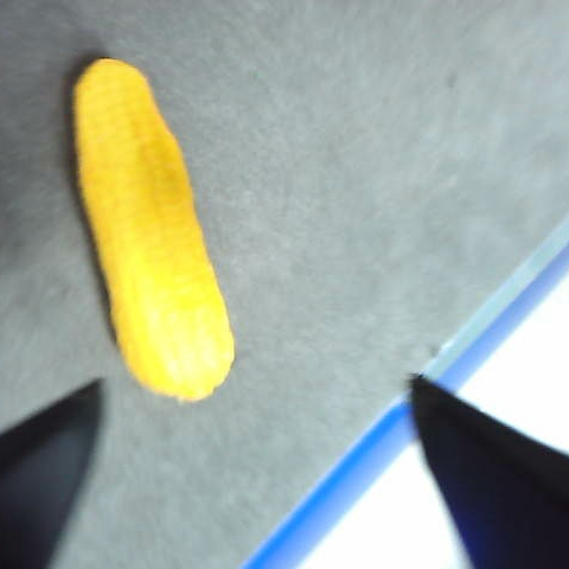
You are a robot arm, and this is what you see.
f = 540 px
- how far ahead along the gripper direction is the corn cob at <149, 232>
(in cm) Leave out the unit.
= 8.2
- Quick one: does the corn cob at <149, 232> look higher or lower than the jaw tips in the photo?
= higher
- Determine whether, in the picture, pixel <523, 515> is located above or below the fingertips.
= below
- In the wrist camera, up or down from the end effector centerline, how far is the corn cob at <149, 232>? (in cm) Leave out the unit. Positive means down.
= -1.9
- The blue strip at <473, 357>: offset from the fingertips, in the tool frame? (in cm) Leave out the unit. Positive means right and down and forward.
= [13.4, 8.8, 18.4]
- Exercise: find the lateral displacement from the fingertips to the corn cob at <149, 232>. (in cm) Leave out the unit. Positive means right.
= -4.1
